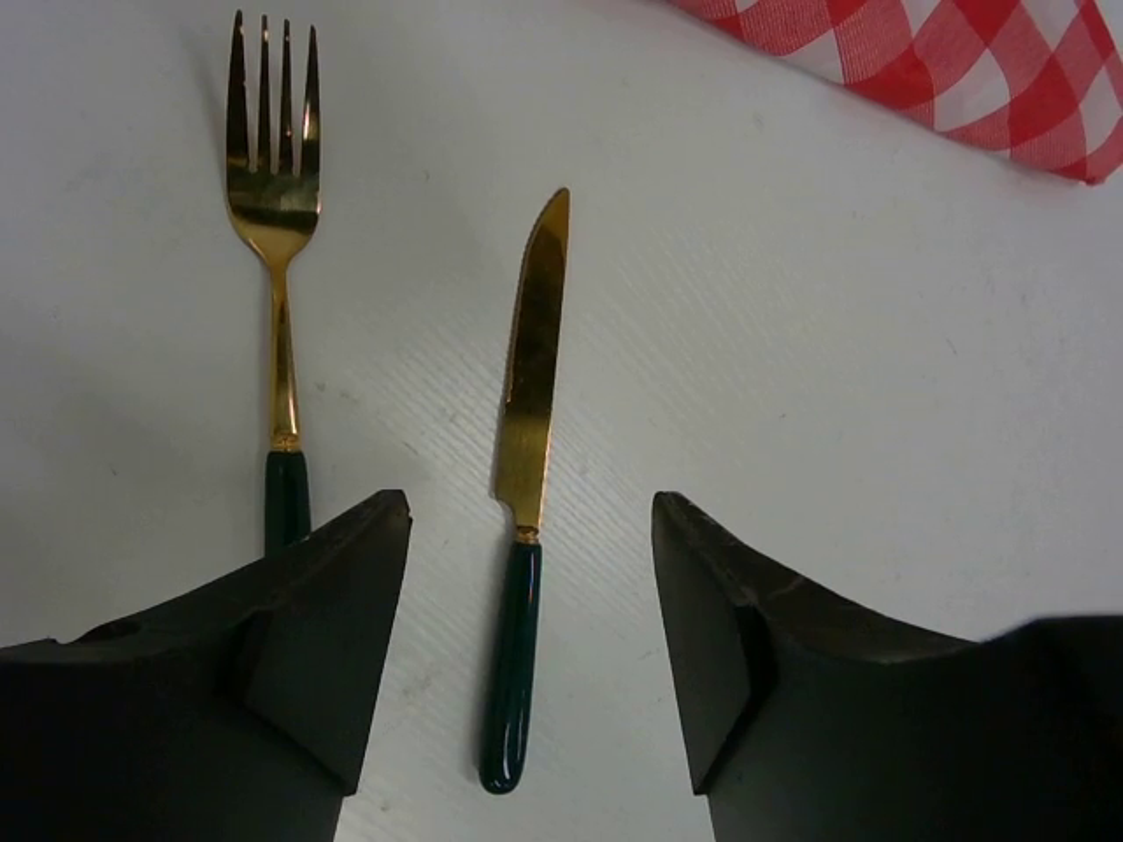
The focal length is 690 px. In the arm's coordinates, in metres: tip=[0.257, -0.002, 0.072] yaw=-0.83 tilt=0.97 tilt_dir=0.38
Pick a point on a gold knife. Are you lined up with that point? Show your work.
Gold knife: pixel (532, 358)
Going straight down, the gripper lands at: (443, 482)
Offset right in the image ≈ 0.028 m
Offset up in the image ≈ 0.038 m
Image right, in the arm's axes = (cos(yaw), sin(yaw)) = (cos(-0.83), sin(-0.83)) = (0.675, -0.738)
Image up, in the arm's axes = (-sin(yaw), cos(yaw)) = (0.738, 0.675)
Move = offset right × image right + offset up × image up = 0.028 × (0.675, -0.738) + 0.038 × (0.738, 0.675) = (0.047, 0.005) m
New position = tip + move = (0.257, -0.002) + (0.047, 0.005) = (0.304, 0.003) m
Length of the move = √(0.047² + 0.005²) = 0.047 m
Lined up (within 0.02 m)? 0.047 ≥ 0.02, so no
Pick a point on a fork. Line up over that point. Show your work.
Fork: pixel (271, 193)
Going straight down, the gripper lands at: (443, 482)
Offset right in the image ≈ -0.050 m
Offset up in the image ≈ 0.079 m
Image right, in the arm's axes = (cos(yaw), sin(yaw)) = (cos(-0.83), sin(-0.83)) = (0.675, -0.738)
Image up, in the arm's axes = (-sin(yaw), cos(yaw)) = (0.738, 0.675)
Move = offset right × image right + offset up × image up = -0.050 × (0.675, -0.738) + 0.079 × (0.738, 0.675) = (0.025, 0.090) m
New position = tip + move = (0.257, -0.002) + (0.025, 0.090) = (0.282, 0.088) m
Length of the move = √(0.025² + 0.090²) = 0.093 m
Lined up to begin with (within 0.02 m)? 0.093 ≥ 0.02, so no
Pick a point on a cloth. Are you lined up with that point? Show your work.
Cloth: pixel (1011, 78)
Going straight down, the gripper lands at: (443, 482)
Offset right in the image ≈ 0.242 m
Offset up in the image ≈ 0.165 m
Image right, in the arm's axes = (cos(yaw), sin(yaw)) = (cos(-0.83), sin(-0.83)) = (0.675, -0.738)
Image up, in the arm's axes = (-sin(yaw), cos(yaw)) = (0.738, 0.675)
Move = offset right × image right + offset up × image up = 0.242 × (0.675, -0.738) + 0.165 × (0.738, 0.675) = (0.285, -0.067) m
New position = tip + move = (0.257, -0.002) + (0.285, -0.067) = (0.542, -0.069) m
Length of the move = √(0.285² + (-0.067)²) = 0.293 m
Lined up (within 0.02 m)? 0.293 ≥ 0.02, so no
